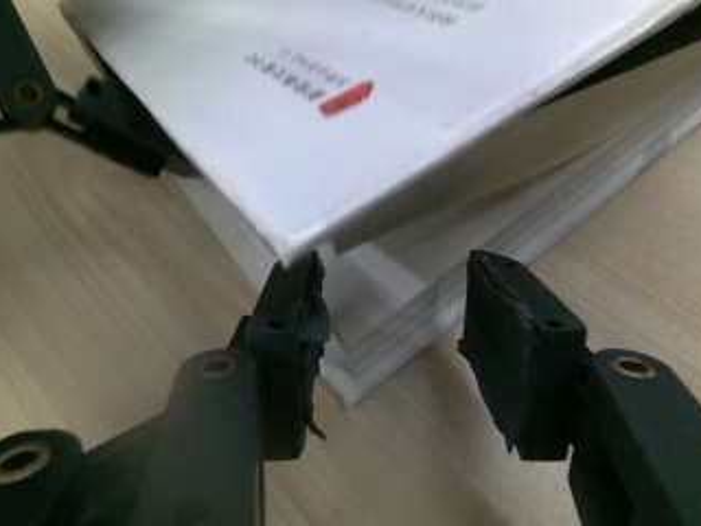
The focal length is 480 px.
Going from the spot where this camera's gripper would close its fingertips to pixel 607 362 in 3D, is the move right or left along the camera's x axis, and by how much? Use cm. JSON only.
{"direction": "right", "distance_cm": 2.7}

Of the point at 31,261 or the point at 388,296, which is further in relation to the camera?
the point at 31,261

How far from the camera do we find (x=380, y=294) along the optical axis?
0.123 m

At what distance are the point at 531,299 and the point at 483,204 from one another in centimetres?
6.8

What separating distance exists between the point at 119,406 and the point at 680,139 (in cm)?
18.8

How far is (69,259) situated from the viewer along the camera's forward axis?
0.148 m

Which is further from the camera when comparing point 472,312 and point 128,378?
point 128,378

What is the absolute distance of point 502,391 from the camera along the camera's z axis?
80 millimetres

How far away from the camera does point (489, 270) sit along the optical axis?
0.288 feet

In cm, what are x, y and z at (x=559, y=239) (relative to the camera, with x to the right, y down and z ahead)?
(6.2, -0.7, 14.0)

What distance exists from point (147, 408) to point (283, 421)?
0.068 meters

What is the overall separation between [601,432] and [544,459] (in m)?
0.017

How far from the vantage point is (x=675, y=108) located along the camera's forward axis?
159 mm

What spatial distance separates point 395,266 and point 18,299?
0.113 meters

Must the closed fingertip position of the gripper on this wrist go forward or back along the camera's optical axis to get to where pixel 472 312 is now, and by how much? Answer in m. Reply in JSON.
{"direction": "back", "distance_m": 0.020}

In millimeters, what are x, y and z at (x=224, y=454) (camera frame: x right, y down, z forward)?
(-13, 20, 51)

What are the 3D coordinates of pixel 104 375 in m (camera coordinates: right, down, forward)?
(-0.067, 0.031, 0.129)

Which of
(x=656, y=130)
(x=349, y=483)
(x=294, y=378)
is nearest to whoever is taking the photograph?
(x=294, y=378)

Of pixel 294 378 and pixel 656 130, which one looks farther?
pixel 656 130

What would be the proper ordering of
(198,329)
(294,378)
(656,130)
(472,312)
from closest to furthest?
(294,378) < (472,312) < (198,329) < (656,130)

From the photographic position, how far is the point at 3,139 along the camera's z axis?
0.174 m

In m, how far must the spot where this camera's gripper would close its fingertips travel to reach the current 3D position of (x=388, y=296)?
0.011

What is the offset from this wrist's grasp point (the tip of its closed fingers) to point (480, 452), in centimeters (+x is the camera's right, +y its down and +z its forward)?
(2.2, 3.9, 0.1)

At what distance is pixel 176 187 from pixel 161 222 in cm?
1.4

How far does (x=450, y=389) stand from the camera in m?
0.121

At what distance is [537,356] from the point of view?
0.069 metres

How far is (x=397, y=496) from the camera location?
0.363 ft
